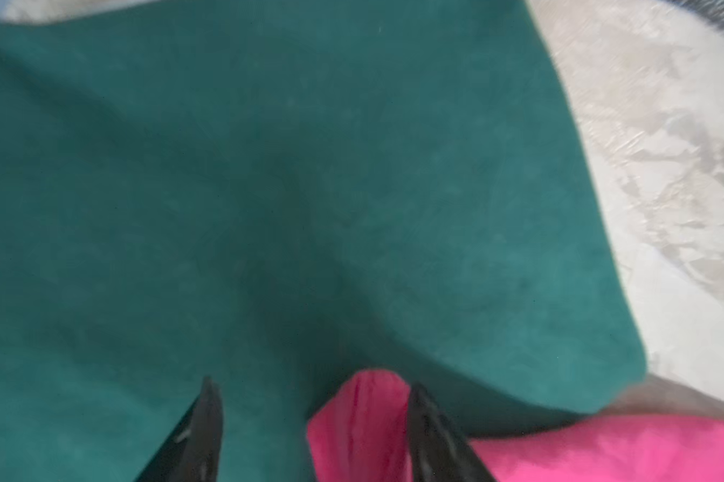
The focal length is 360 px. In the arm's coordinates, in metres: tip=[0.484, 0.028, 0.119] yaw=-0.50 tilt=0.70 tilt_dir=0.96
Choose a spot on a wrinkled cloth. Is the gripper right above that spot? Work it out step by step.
Wrinkled cloth: pixel (637, 469)
Going straight down, the gripper lands at: (302, 372)
Error right in the picture ≈ 0.145 m
Error up in the picture ≈ -0.044 m
Picture right, in the arm's axes = (cos(yaw), sin(yaw)) = (cos(-0.50), sin(-0.50)) = (0.878, -0.479)
Picture up, in the arm's axes = (-sin(yaw), cos(yaw)) = (0.479, 0.878)
Move = error right × picture right + error up × picture up = 0.145 × (0.878, -0.479) + (-0.044) × (0.479, 0.878) = (0.106, -0.108) m
New position = tip + move = (0.484, 0.028) + (0.106, -0.108) = (0.590, -0.080) m
Length of the move = √(0.106² + (-0.108)²) = 0.151 m
Lined up (within 0.02 m)? 0.151 ≥ 0.02, so no
